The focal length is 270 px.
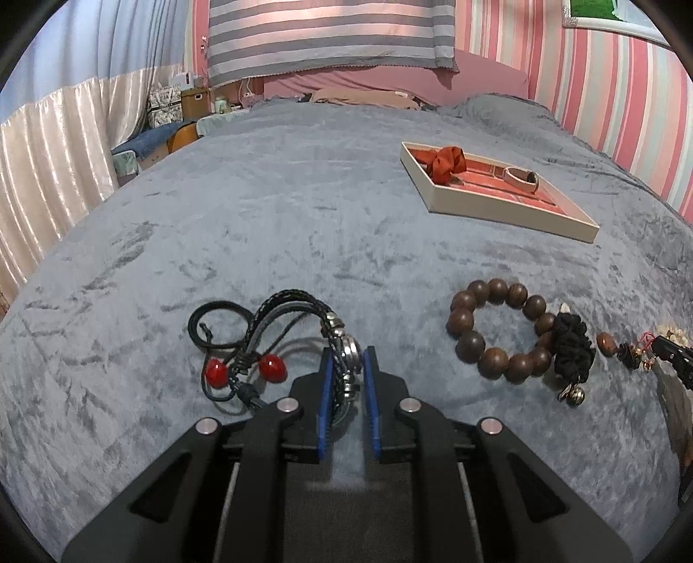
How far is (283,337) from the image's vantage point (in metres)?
0.167

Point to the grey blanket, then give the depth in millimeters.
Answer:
(282, 225), 264 millimeters

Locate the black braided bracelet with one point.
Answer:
(299, 305)

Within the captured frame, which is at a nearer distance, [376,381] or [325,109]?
[376,381]

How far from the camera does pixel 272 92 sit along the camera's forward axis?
4.809 ft

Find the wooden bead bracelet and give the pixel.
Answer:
(498, 331)

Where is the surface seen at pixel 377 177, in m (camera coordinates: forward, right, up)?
(0.381, 0.046, 0.161)

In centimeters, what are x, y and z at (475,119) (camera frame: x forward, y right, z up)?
(119.5, 74.2, 95.1)

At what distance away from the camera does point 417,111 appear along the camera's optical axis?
47.63 inches

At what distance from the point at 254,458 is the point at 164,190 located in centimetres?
45.3

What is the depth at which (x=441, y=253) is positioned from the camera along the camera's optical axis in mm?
241

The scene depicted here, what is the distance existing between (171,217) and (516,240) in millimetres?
429

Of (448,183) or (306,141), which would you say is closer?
(448,183)

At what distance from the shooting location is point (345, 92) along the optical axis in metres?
1.363

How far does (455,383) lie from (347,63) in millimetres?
1931

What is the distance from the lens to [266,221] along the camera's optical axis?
26.9 centimetres

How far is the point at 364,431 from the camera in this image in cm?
12.5

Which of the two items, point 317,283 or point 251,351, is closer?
point 251,351

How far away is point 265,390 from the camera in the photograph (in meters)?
0.139

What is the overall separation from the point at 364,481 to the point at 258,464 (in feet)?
0.271
